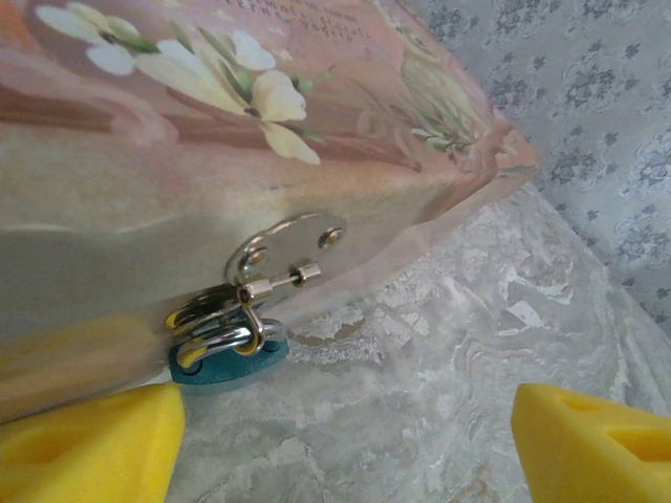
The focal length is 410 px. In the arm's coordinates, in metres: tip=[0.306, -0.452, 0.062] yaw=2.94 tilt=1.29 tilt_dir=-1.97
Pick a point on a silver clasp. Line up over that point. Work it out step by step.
Silver clasp: at (285, 244)
Spot straight below the gripper: (262, 458)
Offset right in the image: about -0.032 m, after correcting for the viewing angle (in raw pixels, the point is right of the landing spot)
Offset up in the image: about 0.009 m
Image right, in the arm's axes = (cos(yaw), sin(yaw)) = (cos(2.94), sin(2.94)) = (-0.980, 0.200)
Image up, in the arm's axes = (-sin(yaw), cos(yaw)) = (-0.200, -0.980)
Move = offset right * image right + offset up * image up = -0.032 * (-0.980, 0.200) + 0.009 * (-0.200, -0.980) = (0.030, -0.015) m
Goal = tip + move = (0.306, -0.452) + (0.030, -0.015) = (0.336, -0.467) m
Distance to move = sqrt(0.030^2 + (-0.015)^2) = 0.034 m
Lined up already (within 0.02 m)? 0.034 >= 0.02, so no
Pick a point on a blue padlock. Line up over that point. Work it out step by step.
Blue padlock: at (228, 363)
Spot straight below the gripper: (262, 458)
Offset right in the image: about -0.025 m
Offset up in the image: about 0.008 m
Image right, in the arm's axes = (cos(yaw), sin(yaw)) = (cos(2.94), sin(2.94)) = (-0.980, 0.200)
Image up, in the arm's axes = (-sin(yaw), cos(yaw)) = (-0.200, -0.980)
Move = offset right * image right + offset up * image up = -0.025 * (-0.980, 0.200) + 0.008 * (-0.200, -0.980) = (0.023, -0.013) m
Goal = tip + move = (0.306, -0.452) + (0.023, -0.013) = (0.329, -0.465) m
Distance to move = sqrt(0.023^2 + (-0.013)^2) = 0.026 m
Lined up already (within 0.02 m)? 0.026 >= 0.02, so no
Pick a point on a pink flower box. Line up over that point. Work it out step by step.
Pink flower box: at (158, 137)
Spot straight below the gripper: (262, 458)
Offset right in the image: about -0.056 m
Offset up in the image: about 0.005 m
Image right, in the arm's axes = (cos(yaw), sin(yaw)) = (cos(2.94), sin(2.94)) = (-0.980, 0.200)
Image up, in the arm's axes = (-sin(yaw), cos(yaw)) = (-0.200, -0.980)
Move = offset right * image right + offset up * image up = -0.056 * (-0.980, 0.200) + 0.005 * (-0.200, -0.980) = (0.054, -0.016) m
Goal = tip + move = (0.306, -0.452) + (0.054, -0.016) = (0.360, -0.468) m
Distance to move = sqrt(0.054^2 + (-0.016)^2) = 0.056 m
Lined up already (within 0.02 m)? 0.056 >= 0.02, so no
